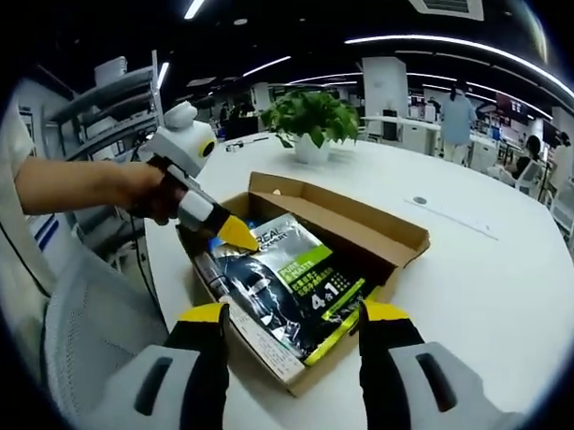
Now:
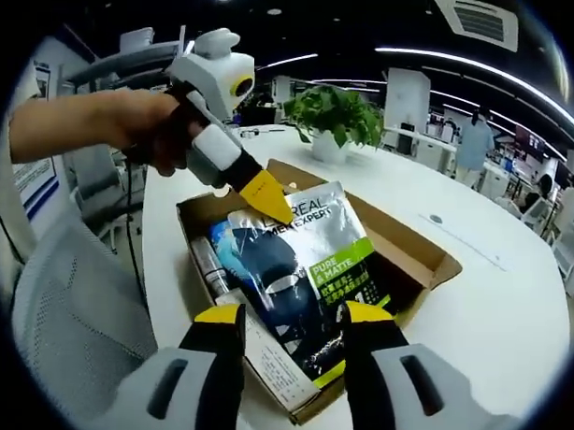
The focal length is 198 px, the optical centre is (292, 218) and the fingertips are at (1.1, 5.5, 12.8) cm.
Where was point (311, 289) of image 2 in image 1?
[283, 286]
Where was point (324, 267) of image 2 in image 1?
[290, 269]
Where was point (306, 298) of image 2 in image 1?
[280, 293]
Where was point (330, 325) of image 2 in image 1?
[309, 312]
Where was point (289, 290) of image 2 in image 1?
[264, 289]
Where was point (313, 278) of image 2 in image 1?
[283, 278]
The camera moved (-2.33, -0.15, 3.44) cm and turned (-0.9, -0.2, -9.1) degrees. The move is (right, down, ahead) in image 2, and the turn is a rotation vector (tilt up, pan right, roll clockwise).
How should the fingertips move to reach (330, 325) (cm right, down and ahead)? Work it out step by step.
Match in image 1: (309, 312)
Lens distortion: too large to triangulate
Estimated depth ≈ 13.7 cm
Right of the camera ≈ 3.0 cm
Down from the camera ≈ 8.5 cm
Offset = (right, down, depth) - fingertips = (3.0, 8.5, 13.7) - (1.1, 5.5, 12.8) = (1.9, 3.0, 0.9) cm
If I closed now, would that point be between the fingertips? no
